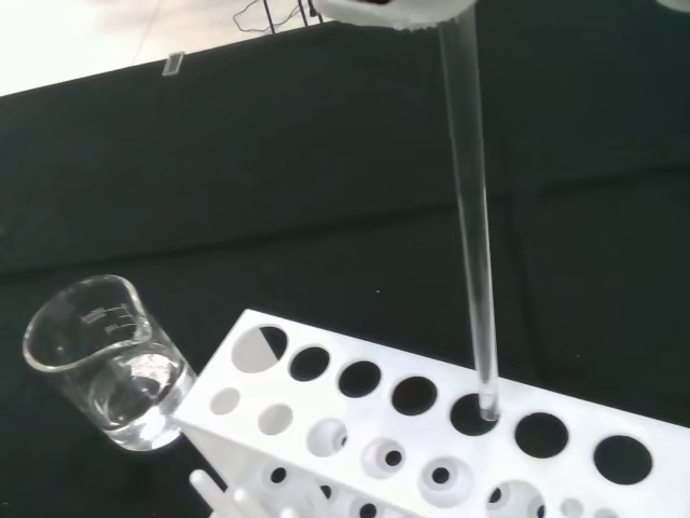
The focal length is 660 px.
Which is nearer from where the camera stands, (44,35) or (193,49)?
(193,49)

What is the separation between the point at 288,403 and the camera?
1.028 ft

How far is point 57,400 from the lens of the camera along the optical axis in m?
0.47

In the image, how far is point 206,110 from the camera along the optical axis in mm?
697

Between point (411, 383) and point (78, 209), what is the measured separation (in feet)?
1.44

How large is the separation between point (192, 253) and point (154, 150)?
0.17 m

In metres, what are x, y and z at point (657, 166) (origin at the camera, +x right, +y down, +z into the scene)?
(0.226, -0.068, 0.486)

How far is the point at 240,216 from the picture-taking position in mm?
563

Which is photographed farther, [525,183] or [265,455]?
[525,183]

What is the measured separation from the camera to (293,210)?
551 millimetres

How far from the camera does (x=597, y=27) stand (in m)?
0.63

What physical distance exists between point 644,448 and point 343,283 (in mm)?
256

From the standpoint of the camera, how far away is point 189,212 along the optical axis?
585 mm

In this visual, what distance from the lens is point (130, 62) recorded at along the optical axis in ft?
8.87

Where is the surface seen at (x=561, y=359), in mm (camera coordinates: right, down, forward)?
(127, 60, 397)

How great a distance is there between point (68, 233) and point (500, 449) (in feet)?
1.54

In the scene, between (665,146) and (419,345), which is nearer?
(419,345)
